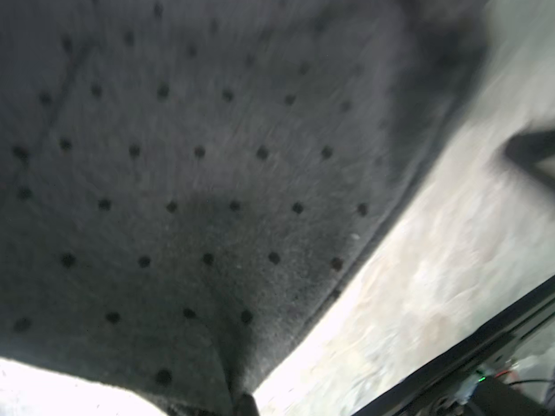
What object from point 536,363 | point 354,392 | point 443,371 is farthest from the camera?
point 536,363

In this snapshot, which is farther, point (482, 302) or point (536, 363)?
point (536, 363)

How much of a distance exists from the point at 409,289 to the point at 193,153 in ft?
0.76

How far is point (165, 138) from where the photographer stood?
121mm

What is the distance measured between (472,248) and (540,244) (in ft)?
0.49

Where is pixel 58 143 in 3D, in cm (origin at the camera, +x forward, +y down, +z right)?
(10.3, -2.3, -8.3)

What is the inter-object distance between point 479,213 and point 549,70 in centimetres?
13.1

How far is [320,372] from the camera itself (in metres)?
0.24

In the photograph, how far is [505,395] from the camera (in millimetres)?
362

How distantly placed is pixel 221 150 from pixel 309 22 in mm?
66

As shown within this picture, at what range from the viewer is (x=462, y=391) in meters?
0.36

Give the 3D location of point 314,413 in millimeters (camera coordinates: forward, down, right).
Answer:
(247, 159, 29)

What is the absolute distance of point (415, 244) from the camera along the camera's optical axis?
270 mm

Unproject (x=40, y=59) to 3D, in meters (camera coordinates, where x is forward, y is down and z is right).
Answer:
(0.098, -0.050, -0.085)

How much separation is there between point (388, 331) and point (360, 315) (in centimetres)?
4.6

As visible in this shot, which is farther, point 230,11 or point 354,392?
point 354,392

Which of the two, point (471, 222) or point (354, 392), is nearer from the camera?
point (354, 392)

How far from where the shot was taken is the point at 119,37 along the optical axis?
11.0 cm

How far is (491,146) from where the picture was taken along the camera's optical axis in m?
0.30

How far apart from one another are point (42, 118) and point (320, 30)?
0.400 feet

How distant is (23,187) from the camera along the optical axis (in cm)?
9.8

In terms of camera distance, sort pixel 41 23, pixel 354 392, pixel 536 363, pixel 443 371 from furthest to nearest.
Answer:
pixel 536 363 > pixel 443 371 > pixel 354 392 > pixel 41 23

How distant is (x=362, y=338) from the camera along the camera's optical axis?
0.26 meters
